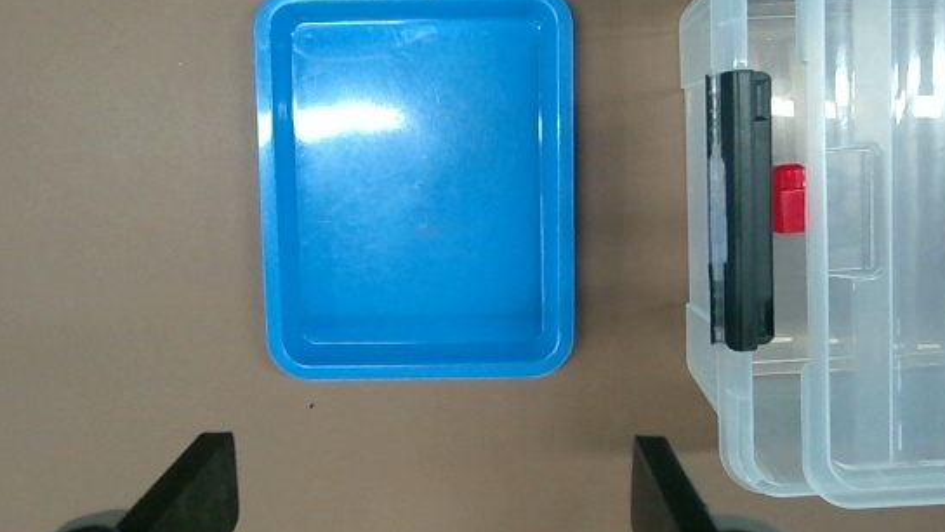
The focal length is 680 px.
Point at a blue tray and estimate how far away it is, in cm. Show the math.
Pixel: (419, 174)
Opposite edges: (261, 184), (572, 178)
Size in pixels = √((572 - 261)² + (184 - 178)²) = 311 px
Physical size ≈ 26.3 cm
Distance from the camera = focal length × physical size / size in pixels = 680 × 26.3 / 311 = 57.5 cm
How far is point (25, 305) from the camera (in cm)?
60.1
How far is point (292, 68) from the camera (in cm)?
58.2
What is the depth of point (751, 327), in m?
0.432
